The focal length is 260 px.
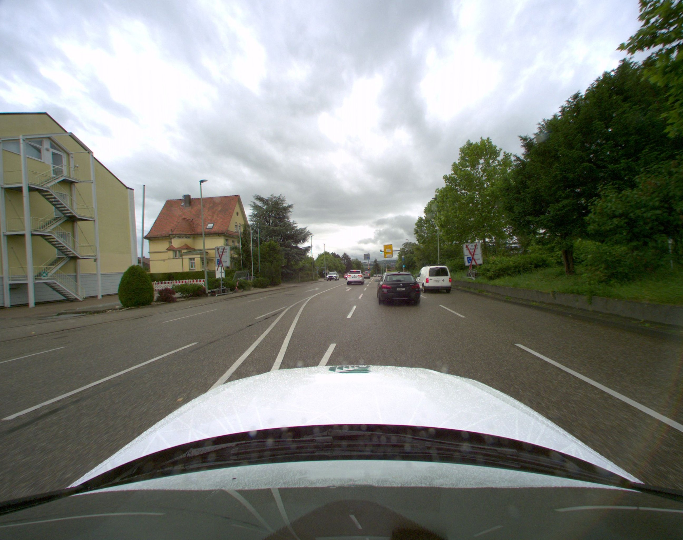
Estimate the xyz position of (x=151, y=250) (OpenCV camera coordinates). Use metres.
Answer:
(-34.26, -3.14, 44.98)

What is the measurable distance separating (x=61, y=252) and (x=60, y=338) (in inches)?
871

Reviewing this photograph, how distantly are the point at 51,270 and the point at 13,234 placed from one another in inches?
120

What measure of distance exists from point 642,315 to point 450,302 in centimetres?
594

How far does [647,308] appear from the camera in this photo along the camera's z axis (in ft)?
20.7

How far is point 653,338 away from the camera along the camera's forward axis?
5.29 meters

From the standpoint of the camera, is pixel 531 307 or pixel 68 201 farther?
pixel 68 201

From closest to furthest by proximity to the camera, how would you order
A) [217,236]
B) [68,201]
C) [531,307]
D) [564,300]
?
[564,300] → [531,307] → [68,201] → [217,236]

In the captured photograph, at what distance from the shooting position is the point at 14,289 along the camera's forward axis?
1774 cm

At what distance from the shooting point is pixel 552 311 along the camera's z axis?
888 cm

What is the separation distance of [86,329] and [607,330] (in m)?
15.4

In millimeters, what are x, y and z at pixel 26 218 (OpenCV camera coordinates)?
(-21597, -3319, 17243)

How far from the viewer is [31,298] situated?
18682 millimetres

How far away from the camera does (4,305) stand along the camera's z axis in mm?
17250

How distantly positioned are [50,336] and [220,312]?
15.8 feet

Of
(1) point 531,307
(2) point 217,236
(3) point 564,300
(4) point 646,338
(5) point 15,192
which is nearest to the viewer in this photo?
(4) point 646,338

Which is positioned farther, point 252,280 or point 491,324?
point 252,280

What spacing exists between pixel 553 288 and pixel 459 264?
12.4m

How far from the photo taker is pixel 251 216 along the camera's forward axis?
4534cm

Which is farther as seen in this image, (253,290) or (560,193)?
(253,290)

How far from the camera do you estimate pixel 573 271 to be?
11.6m

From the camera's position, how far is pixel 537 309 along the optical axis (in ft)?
30.8

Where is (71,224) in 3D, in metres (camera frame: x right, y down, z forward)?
(-23.07, -3.64, 21.43)
